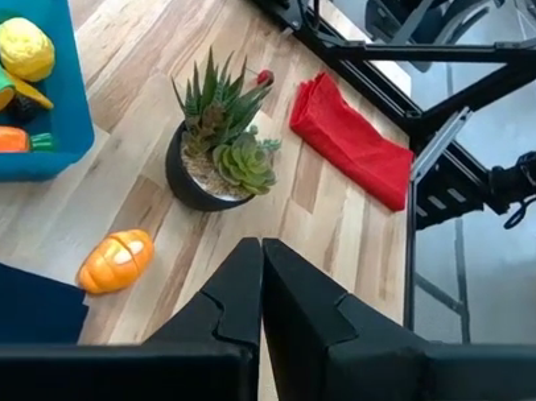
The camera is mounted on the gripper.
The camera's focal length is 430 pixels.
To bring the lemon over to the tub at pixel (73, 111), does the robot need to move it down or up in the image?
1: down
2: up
1
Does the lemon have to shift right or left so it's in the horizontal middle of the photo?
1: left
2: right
2
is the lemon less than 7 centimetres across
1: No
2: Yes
2
